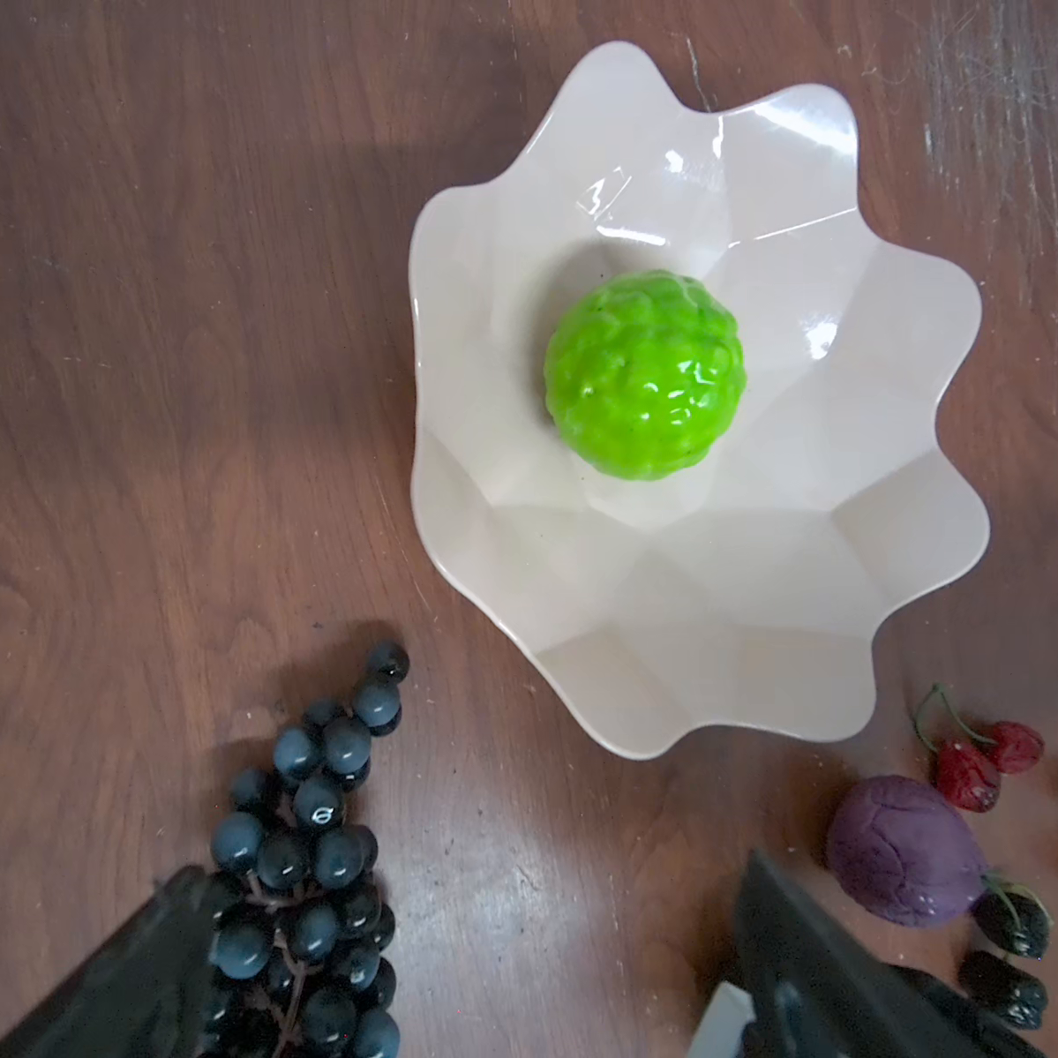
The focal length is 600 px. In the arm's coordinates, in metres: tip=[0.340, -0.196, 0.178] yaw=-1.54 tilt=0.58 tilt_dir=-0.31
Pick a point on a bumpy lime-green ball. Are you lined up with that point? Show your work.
Bumpy lime-green ball: at (642, 355)
Spot straight below the gripper: (394, 719)
Offset right in the picture ≈ 0.089 m
Offset up in the picture ≈ 0.128 m
Picture right, in the arm's axes = (cos(yaw), sin(yaw)) = (cos(-1.54), sin(-1.54)) = (0.031, -1.000)
Picture up, in the arm's axes = (-sin(yaw), cos(yaw)) = (1.000, 0.031)
Move = offset right × picture right + offset up × picture up = 0.089 × (0.031, -1.000) + 0.128 × (1.000, 0.031) = (0.131, -0.085) m
New position = tip + move = (0.340, -0.196) + (0.131, -0.085) = (0.471, -0.281) m
Length of the move = √(0.131² + (-0.085)²) = 0.156 m
Lined up (within 0.02 m)? 0.156 ≥ 0.02, so no
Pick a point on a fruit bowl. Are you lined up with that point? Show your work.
Fruit bowl: at (695, 597)
Spot straight below the gripper: (394, 719)
Offset right in the picture ≈ 0.126 m
Offset up in the picture ≈ 0.043 m
Picture right, in the arm's axes = (cos(yaw), sin(yaw)) = (cos(-1.54), sin(-1.54)) = (0.031, -1.000)
Picture up, in the arm's axes = (-sin(yaw), cos(yaw)) = (1.000, 0.031)
Move = offset right × picture right + offset up × picture up = 0.126 × (0.031, -1.000) + 0.043 × (1.000, 0.031) = (0.047, -0.125) m
New position = tip + move = (0.340, -0.196) + (0.047, -0.125) = (0.387, -0.321) m
Length of the move = √(0.047² + (-0.125)²) = 0.134 m
Lined up (within 0.02 m)? 0.134 ≥ 0.02, so no
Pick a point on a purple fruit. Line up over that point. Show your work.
Purple fruit: at (907, 862)
Spot straight below the gripper: (394, 719)
Offset right in the picture ≈ 0.224 m
Offset up in the picture ≈ -0.066 m
Picture right, in the arm's axes = (cos(yaw), sin(yaw)) = (cos(-1.54), sin(-1.54)) = (0.031, -1.000)
Picture up, in the arm's axes = (-sin(yaw), cos(yaw)) = (1.000, 0.031)
Move = offset right × picture right + offset up × picture up = 0.224 × (0.031, -1.000) + (-0.066) × (1.000, 0.031) = (-0.059, -0.226) m
New position = tip + move = (0.340, -0.196) + (-0.059, -0.226) = (0.281, -0.422) m
Length of the move = √((-0.059)² + (-0.226)²) = 0.234 m
Lined up already (within 0.02 m)? 0.234 ≥ 0.02, so no
